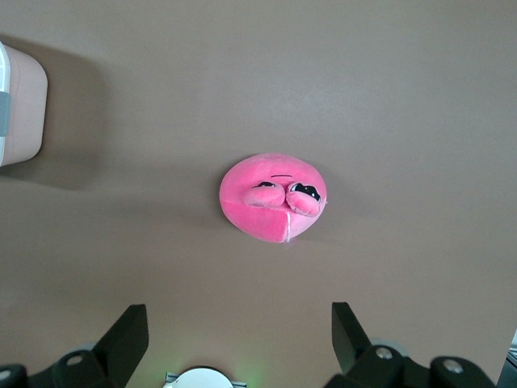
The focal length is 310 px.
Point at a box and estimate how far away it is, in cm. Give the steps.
Location: (20, 113)
Edges: (24, 53), (24, 161)
Span in pixels = 161 - 53 = 108 px
True span ≈ 18.9 cm
Depth = focal length × true span / span in pixels = 310 × 18.9 / 108 = 54.2 cm
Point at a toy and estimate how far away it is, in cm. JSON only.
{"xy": [273, 206], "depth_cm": 44.8}
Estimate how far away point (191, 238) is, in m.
0.649
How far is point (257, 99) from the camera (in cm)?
59.4
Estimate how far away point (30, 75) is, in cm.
54.7
